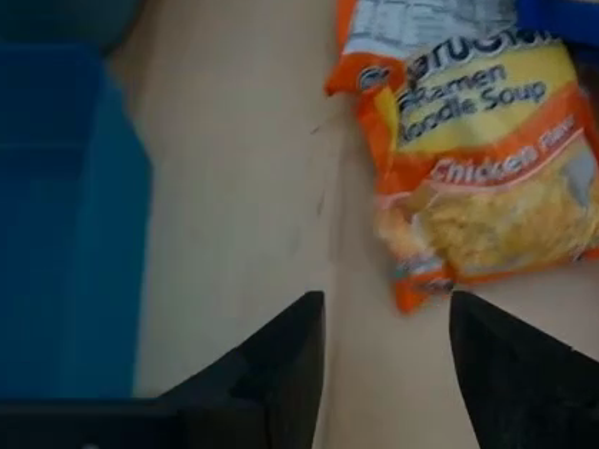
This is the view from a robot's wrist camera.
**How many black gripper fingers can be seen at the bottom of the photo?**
two

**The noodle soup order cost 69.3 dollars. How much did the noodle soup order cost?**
69.3 dollars

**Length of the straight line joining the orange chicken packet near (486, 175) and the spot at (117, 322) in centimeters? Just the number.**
15.8

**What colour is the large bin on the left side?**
blue

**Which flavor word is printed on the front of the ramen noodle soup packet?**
Chicken

